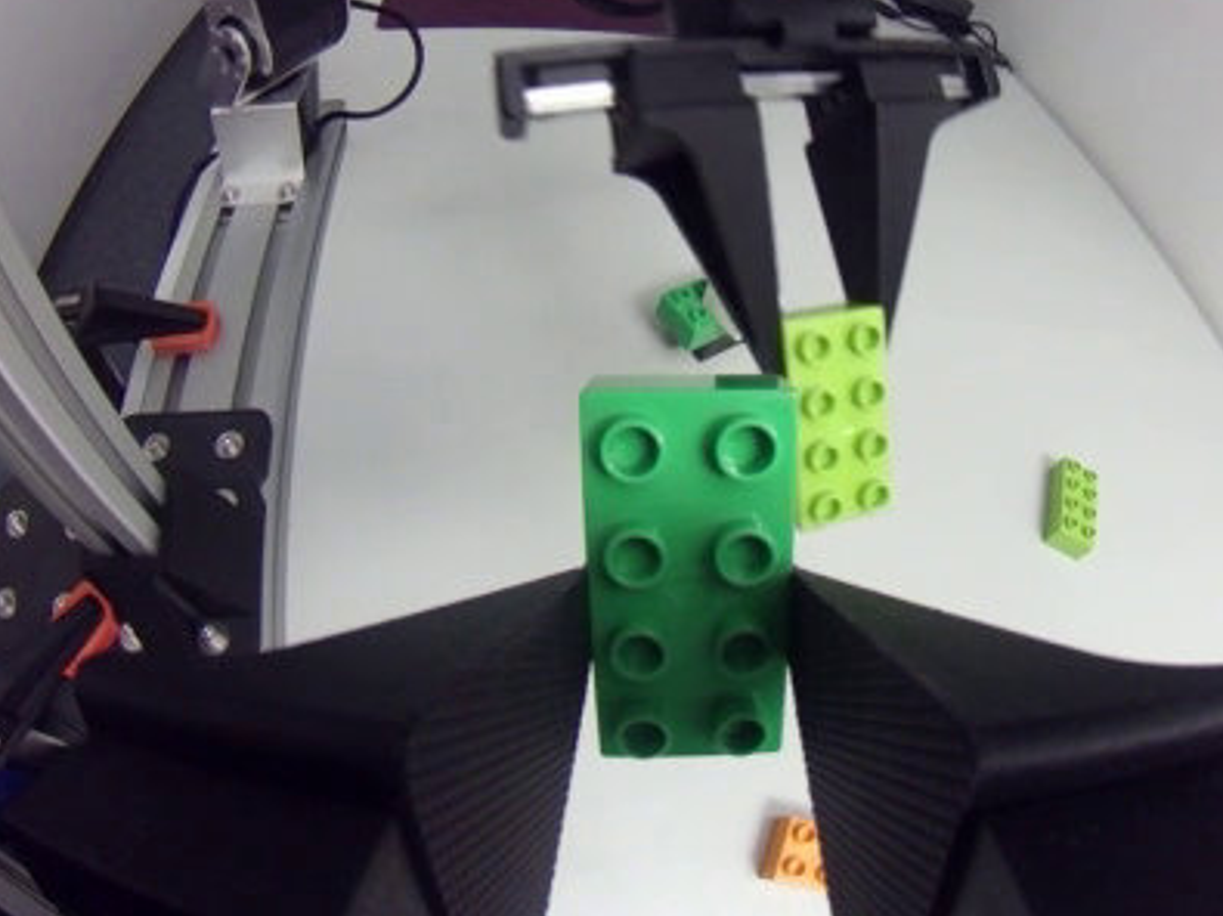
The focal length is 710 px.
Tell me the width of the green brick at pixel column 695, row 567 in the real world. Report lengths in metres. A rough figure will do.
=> It's about 0.03 metres across.
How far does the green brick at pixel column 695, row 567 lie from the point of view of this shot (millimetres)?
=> Maybe 101 millimetres.
